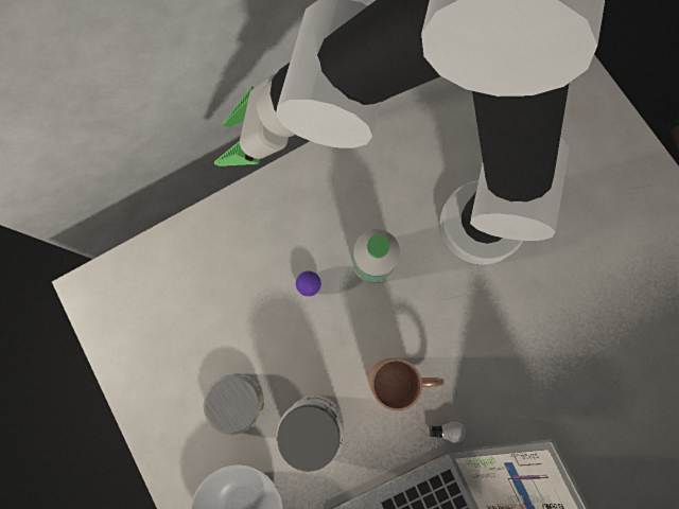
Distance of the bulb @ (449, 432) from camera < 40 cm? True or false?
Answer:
False
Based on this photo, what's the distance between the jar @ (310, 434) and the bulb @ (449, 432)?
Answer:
Roughly 21.6 cm.
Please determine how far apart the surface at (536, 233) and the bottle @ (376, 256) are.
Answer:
Estimated: 20.1 cm.
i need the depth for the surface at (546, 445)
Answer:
Its depth is about 59.5 cm.
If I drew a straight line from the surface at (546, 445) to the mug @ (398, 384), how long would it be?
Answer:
It's about 23.2 cm.
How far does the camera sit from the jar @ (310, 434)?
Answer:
Roughly 64.4 cm from the viewpoint.
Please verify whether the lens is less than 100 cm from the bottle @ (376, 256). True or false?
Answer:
True
